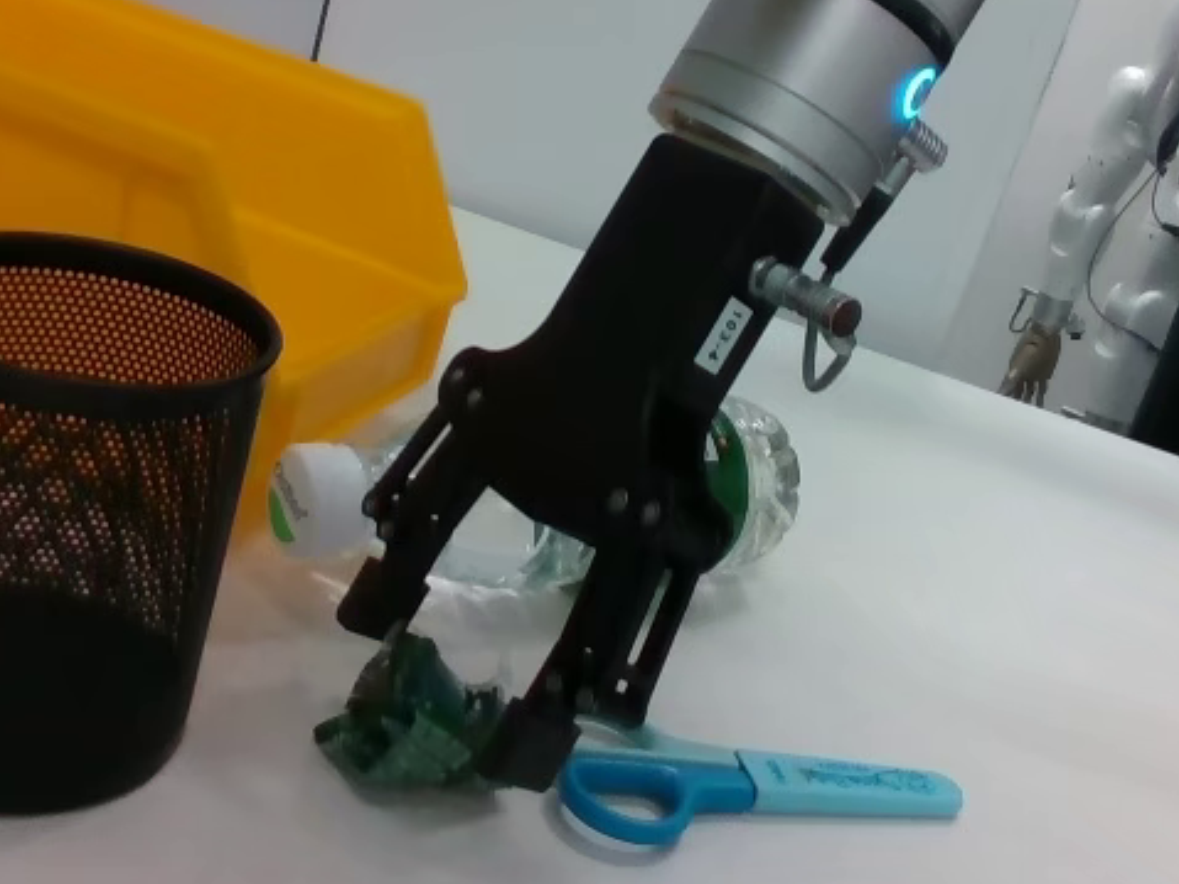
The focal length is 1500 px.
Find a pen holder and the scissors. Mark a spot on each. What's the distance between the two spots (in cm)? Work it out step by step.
Pen holder: at (67, 385), depth ≈ 28.8 cm
Scissors: at (680, 779), depth ≈ 38.7 cm
Offset across the image ≈ 16.3 cm
Depth offset = 38.7 − 28.8 = 9.9 cm
Straight-line distance = √(offset across the image² + depth offset²) = √(16.3² + 9.9²) = 19.1 cm
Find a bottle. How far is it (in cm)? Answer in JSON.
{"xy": [500, 547], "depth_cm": 49.8}
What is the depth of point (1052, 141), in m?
2.527
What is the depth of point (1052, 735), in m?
0.485
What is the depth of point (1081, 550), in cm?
64.1
